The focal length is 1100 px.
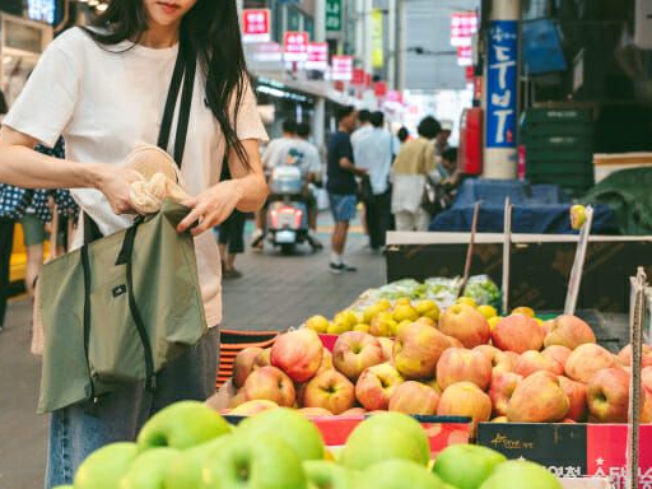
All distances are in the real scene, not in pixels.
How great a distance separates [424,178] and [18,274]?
573cm

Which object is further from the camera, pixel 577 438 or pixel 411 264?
pixel 411 264

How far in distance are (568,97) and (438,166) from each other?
101 inches

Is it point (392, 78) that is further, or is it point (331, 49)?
point (392, 78)

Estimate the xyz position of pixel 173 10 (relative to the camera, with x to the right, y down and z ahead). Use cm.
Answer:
(-41, -63, 299)

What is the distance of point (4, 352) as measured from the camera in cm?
895

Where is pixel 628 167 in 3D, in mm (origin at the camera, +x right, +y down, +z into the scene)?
(2674, -681, 9678)

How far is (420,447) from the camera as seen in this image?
2.06 meters

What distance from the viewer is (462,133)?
45.0 ft

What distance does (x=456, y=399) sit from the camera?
3148 mm

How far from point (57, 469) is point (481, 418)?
3.93 feet

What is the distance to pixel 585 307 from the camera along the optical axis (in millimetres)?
7151

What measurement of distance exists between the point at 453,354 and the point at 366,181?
14277 mm

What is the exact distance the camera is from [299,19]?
39.2 m

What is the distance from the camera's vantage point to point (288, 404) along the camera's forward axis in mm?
3393

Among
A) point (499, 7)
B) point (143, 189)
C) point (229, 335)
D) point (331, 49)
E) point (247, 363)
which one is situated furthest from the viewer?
point (331, 49)

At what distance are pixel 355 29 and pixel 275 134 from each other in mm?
23148

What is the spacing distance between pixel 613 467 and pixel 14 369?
20.6 feet

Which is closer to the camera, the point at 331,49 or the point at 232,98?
the point at 232,98

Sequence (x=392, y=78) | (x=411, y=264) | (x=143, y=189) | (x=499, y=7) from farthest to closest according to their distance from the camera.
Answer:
(x=392, y=78), (x=499, y=7), (x=411, y=264), (x=143, y=189)

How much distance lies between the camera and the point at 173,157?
297 cm

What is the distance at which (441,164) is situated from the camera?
19128mm

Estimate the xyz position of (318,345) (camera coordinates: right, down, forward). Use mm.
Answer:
(-23, 334, 3622)
